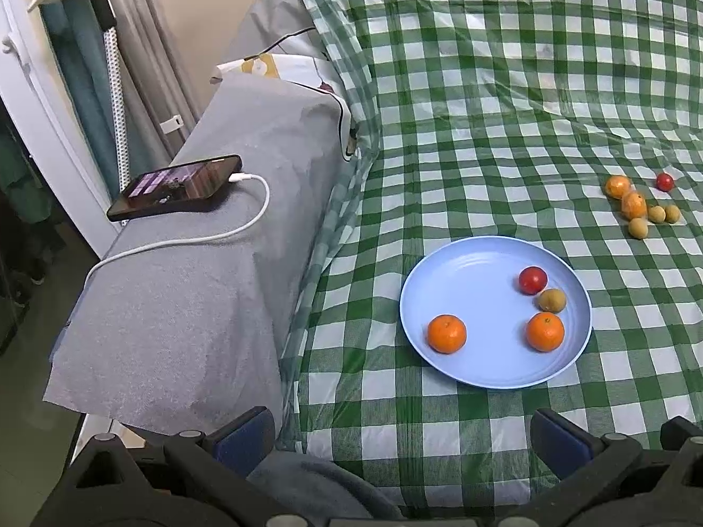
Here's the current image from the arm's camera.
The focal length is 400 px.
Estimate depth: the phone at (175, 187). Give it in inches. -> Around 13.0 inches.
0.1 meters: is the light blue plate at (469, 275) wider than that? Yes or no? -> Yes.
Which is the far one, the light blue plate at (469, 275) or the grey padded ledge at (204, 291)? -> The light blue plate.
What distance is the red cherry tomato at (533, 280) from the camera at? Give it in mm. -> Around 403 millimeters.
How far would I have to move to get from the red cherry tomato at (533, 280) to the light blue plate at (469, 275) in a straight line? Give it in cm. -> Around 7.2 centimeters.
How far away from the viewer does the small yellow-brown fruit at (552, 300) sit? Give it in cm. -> Around 38.6 centimeters.
